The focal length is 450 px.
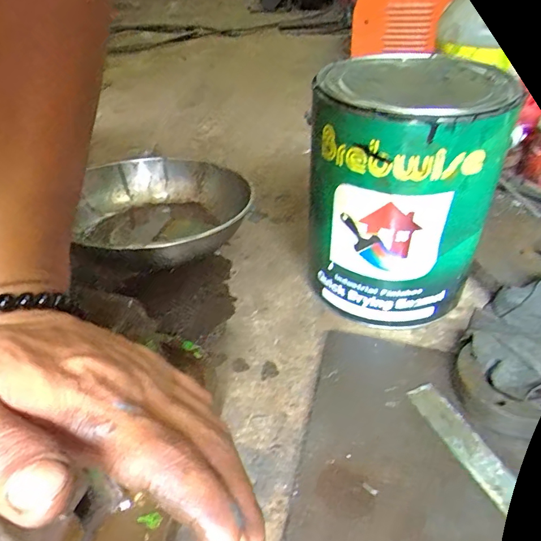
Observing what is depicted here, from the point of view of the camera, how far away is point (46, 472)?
12.2 cm

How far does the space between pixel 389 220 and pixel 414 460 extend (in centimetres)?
17.8

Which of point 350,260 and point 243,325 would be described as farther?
point 243,325

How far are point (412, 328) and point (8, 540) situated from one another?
351 millimetres

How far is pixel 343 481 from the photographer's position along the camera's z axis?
30.3cm

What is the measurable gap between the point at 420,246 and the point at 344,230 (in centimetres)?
6.4

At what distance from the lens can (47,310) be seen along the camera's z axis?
191mm

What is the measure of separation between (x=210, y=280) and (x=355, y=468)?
26.7cm

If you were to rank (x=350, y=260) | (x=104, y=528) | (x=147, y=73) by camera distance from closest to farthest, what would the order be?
(x=104, y=528)
(x=350, y=260)
(x=147, y=73)

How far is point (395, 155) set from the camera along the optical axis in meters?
0.325

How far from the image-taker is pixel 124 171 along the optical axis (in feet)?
2.123

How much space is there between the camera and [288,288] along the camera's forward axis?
48.2 cm

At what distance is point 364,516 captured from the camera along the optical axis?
28.7cm

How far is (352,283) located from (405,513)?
0.193 m

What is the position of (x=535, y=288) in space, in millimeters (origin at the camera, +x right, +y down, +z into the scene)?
(244, 17, 415)

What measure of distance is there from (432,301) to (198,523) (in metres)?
0.337

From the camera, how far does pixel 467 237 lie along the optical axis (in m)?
0.379

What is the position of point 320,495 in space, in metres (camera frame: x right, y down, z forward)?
(0.033, 0.148, 0.296)

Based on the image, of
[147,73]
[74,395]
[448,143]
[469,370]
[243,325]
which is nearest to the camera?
[74,395]

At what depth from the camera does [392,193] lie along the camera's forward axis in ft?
1.122

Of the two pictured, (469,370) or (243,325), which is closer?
(469,370)

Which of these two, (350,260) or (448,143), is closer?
(448,143)

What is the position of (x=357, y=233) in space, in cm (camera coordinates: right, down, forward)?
(7.4, -3.1, 38.1)
